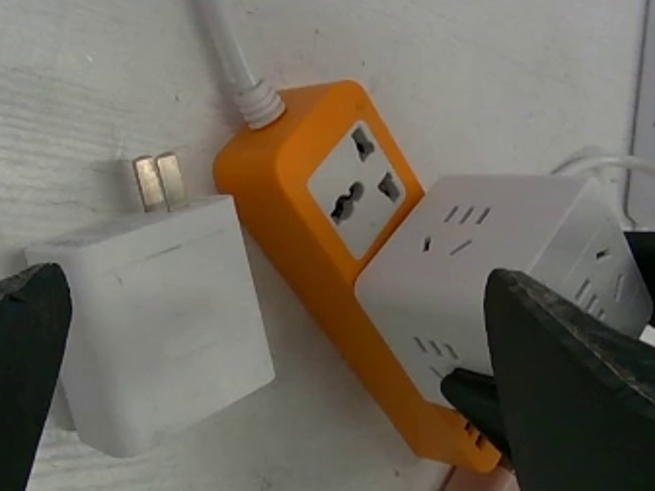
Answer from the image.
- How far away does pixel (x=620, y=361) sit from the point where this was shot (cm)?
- About 9.7 cm.
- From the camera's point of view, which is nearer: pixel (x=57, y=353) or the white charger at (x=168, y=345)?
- Pixel (x=57, y=353).
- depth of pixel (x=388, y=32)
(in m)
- About 0.301 m.
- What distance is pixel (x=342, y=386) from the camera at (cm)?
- About 28.7 cm.
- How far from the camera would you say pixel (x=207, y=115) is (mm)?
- About 243 mm.
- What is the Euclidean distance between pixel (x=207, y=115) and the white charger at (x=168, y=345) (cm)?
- About 8.1 cm.
